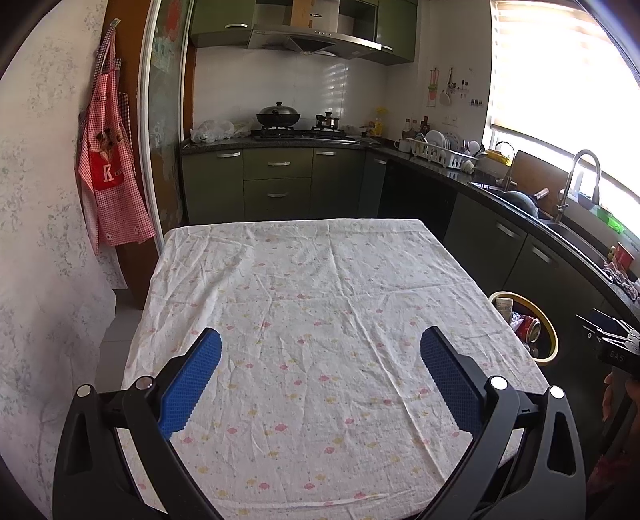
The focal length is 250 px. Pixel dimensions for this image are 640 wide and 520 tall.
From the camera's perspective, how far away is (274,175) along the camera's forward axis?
4.974ft

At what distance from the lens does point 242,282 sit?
0.382 m

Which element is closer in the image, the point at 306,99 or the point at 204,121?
the point at 204,121

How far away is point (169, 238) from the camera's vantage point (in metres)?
0.440

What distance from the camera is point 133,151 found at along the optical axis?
2.207 ft

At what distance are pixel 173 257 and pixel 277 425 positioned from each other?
356mm

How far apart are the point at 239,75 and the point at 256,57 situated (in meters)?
0.205

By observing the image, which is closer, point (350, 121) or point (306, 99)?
point (306, 99)

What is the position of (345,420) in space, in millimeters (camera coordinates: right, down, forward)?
(28, 160, 215)

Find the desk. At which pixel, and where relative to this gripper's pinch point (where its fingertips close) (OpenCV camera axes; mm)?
(320,320), offset (4, 43, 200)

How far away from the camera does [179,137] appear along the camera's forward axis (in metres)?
1.247

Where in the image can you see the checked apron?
(112, 176)

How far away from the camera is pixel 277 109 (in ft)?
4.602

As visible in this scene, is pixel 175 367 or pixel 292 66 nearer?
pixel 175 367

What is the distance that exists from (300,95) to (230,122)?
2.061ft

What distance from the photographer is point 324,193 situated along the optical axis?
1696 millimetres

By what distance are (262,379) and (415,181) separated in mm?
1260

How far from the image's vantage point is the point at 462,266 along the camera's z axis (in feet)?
3.241

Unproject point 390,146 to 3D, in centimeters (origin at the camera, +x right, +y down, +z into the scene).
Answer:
(57.5, -93.8, 174.6)
